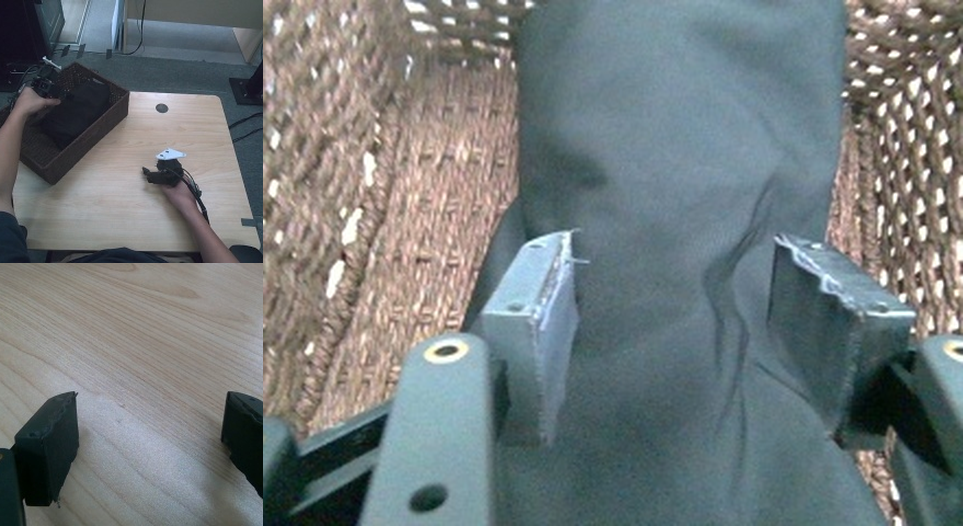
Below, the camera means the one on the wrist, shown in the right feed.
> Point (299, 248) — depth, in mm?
172 millimeters
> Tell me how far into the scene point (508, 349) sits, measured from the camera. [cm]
7.7 centimeters
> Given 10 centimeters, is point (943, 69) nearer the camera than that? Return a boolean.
false
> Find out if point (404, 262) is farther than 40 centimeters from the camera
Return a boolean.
false
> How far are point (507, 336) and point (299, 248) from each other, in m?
0.136 meters
